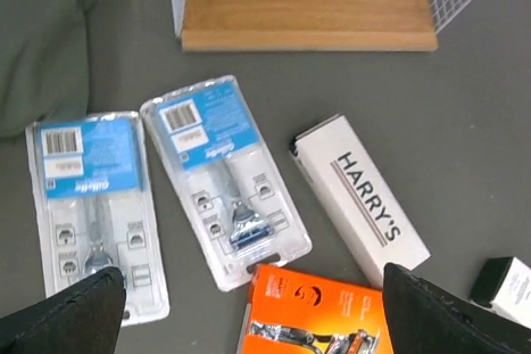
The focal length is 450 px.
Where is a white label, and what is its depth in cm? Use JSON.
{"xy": [59, 167], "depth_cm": 39.1}
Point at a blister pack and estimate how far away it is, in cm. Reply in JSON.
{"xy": [218, 164], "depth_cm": 43.3}
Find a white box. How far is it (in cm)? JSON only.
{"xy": [355, 196], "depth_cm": 42.9}
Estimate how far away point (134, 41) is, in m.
0.444
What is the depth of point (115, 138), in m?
0.406
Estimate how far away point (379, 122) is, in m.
0.486
